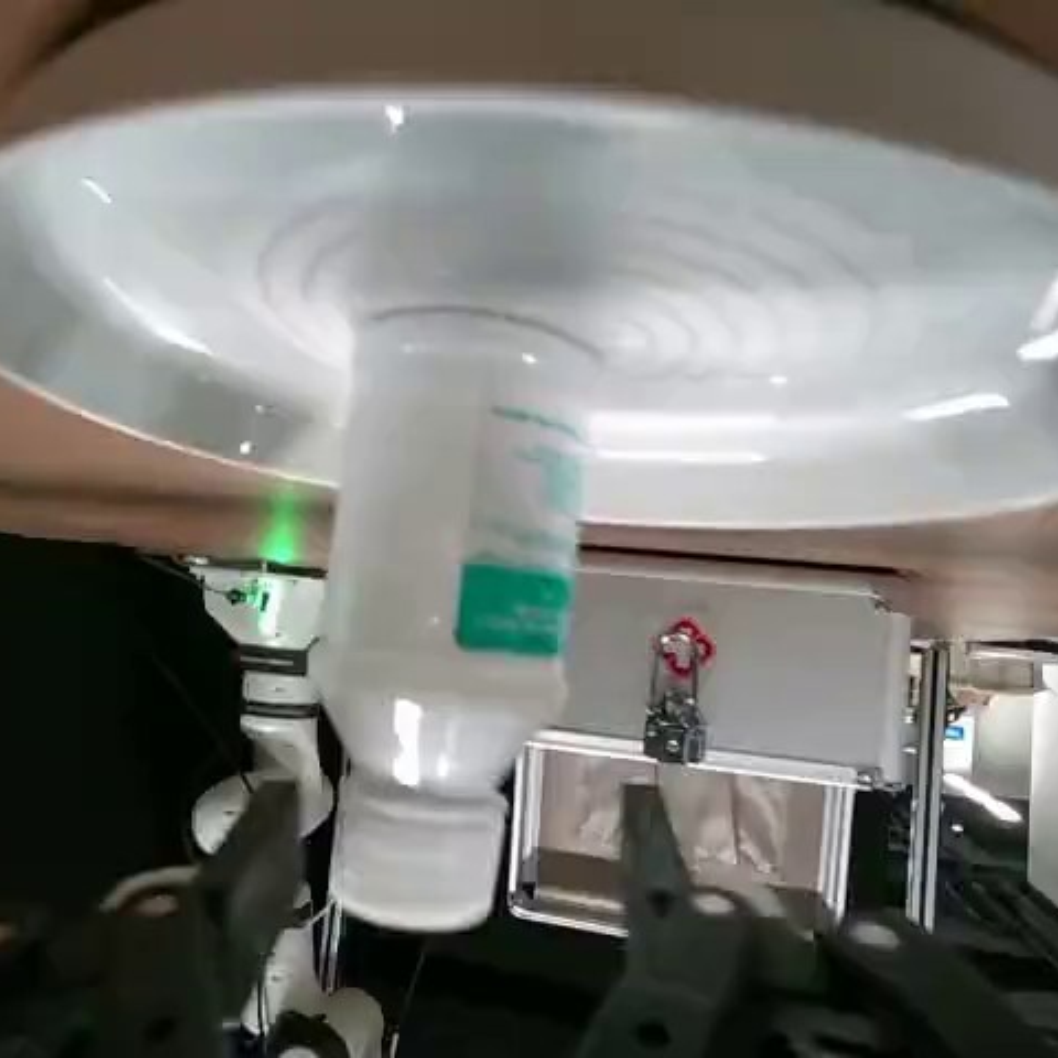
Operator: Pushing it toward the image centre, which direction does the outer plate at pixel (849, 329) go: left or right?
Robot: left
Operator: If you ran np.flipud on the photo, which side would the outer plate at pixel (849, 329) appear on, left or right?
Robot: right
